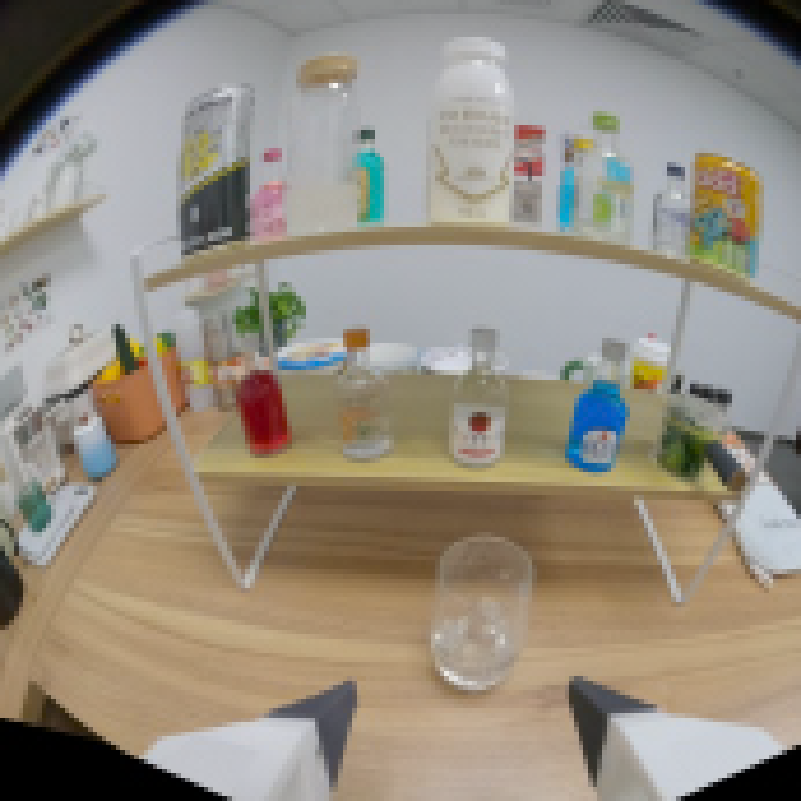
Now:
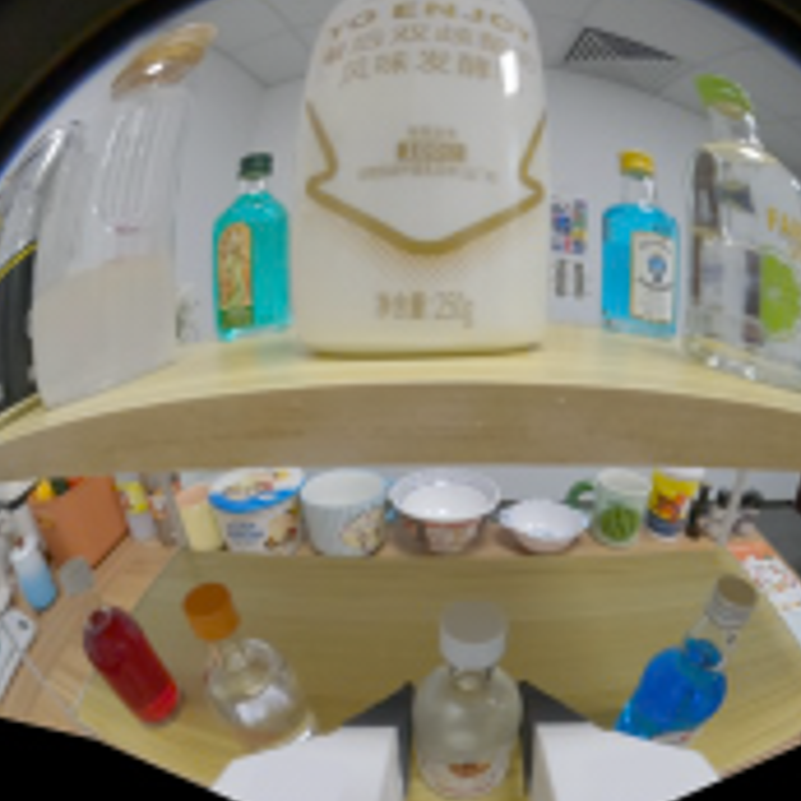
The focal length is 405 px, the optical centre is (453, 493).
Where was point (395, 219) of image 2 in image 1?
[465, 190]
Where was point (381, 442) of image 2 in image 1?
[463, 240]
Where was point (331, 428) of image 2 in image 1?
[451, 236]
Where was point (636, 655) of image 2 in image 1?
hidden
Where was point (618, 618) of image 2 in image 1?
hidden
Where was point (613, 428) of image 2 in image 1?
[518, 239]
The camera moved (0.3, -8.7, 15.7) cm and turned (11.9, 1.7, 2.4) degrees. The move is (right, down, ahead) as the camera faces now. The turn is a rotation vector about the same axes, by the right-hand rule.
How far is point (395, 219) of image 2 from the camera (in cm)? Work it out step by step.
Same point in image 1: (465, 190)
Lens distortion: too large to triangulate
Estimated depth ~ 4.9 cm
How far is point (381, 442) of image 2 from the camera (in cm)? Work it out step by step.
Same point in image 1: (463, 240)
Lens distortion: too large to triangulate
Estimated depth ~ 4.9 cm
